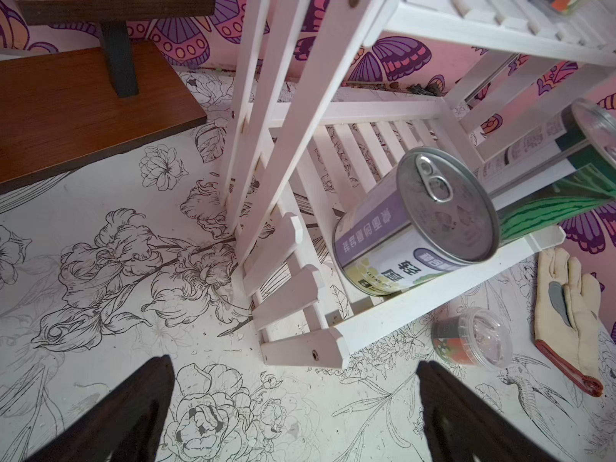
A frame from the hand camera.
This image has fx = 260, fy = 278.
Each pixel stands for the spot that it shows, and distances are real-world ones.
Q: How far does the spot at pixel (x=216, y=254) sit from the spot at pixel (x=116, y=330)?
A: 118 mm
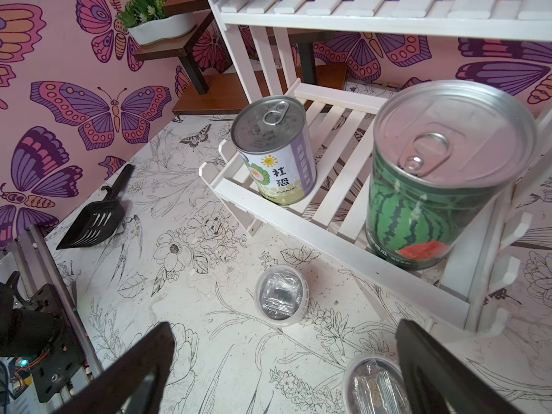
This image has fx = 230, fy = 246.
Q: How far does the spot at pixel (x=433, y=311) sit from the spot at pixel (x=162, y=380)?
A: 185 mm
